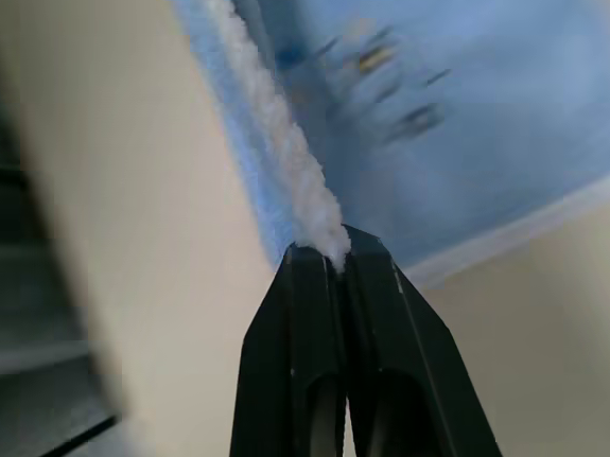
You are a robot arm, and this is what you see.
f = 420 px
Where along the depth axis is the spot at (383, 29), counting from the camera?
171 millimetres

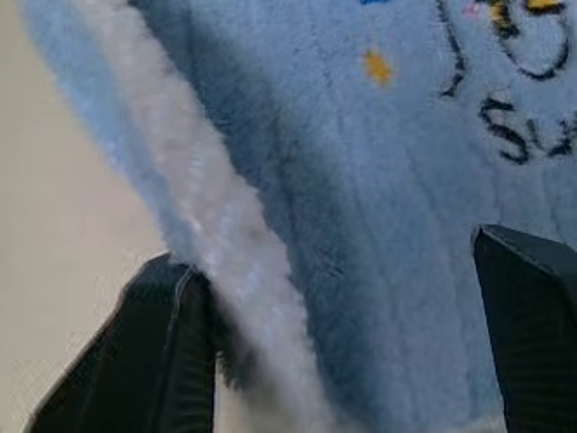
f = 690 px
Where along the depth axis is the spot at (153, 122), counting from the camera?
98 millimetres

